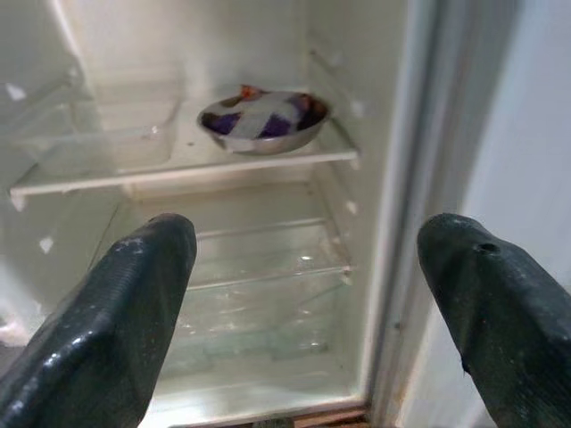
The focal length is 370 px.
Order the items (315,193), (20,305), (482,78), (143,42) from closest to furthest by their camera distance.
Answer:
(482,78)
(20,305)
(143,42)
(315,193)

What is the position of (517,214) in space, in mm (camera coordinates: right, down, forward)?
(168, 0, 265)

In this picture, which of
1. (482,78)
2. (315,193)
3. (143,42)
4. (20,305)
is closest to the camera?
(482,78)

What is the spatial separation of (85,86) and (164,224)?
1.955 feet

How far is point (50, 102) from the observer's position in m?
0.472

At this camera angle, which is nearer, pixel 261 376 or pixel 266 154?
pixel 266 154

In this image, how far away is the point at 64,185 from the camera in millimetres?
401

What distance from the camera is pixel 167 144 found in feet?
1.340

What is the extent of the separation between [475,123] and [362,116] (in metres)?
0.145

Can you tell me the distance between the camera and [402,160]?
0.318 metres

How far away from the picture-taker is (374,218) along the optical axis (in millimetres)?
394

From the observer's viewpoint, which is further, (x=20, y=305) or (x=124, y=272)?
(x=20, y=305)

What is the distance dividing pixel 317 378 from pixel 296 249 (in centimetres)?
23.1

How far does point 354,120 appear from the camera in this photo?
1.318 feet

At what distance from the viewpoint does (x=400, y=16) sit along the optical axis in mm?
268

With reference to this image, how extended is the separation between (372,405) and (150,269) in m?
0.582

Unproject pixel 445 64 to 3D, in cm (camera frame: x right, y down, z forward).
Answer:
(10.5, -10.0, 24.1)

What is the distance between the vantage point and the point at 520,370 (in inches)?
2.46

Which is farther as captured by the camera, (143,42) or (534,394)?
(143,42)

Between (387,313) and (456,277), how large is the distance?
0.356 m

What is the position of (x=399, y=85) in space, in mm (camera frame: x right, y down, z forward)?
(88, -103, 288)

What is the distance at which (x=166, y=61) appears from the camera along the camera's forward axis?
566 mm

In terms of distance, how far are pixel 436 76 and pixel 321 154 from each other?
17.7 centimetres
